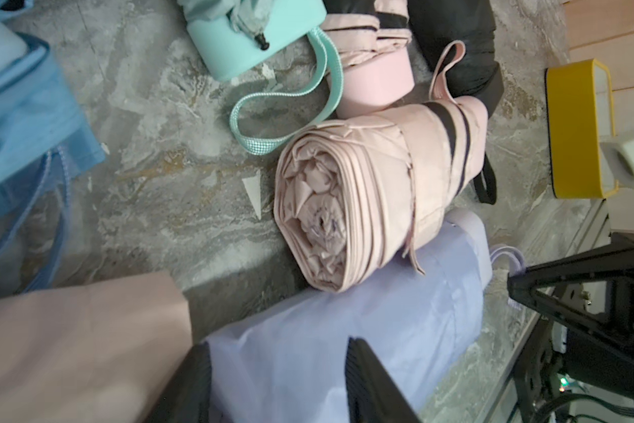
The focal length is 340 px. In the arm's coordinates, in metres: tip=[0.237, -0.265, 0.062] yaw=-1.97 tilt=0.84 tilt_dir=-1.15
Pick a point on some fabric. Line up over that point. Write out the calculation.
Fabric: at (32, 375)
Spot straight below the gripper: (205, 311)
Gap right in the picture ≈ -0.055 m
Gap up in the picture ≈ 0.003 m
Picture right, in the arm's axes = (cos(yaw), sin(yaw)) = (cos(-1.97), sin(-1.97)) = (-0.389, -0.921)
Picture up, in the arm's axes = (-sin(yaw), cos(yaw)) = (0.921, -0.389)
Move = gap right · picture right + gap up · picture up = -0.055 · (-0.389, -0.921) + 0.003 · (0.921, -0.389) = (0.024, 0.049) m
New position = tip + move = (0.237, -0.265) + (0.024, 0.049) = (0.261, -0.216) m
Distance to move = √(0.024² + 0.049²) = 0.055 m
Already lined up (within 0.02 m)? 0.055 ≥ 0.02, so no
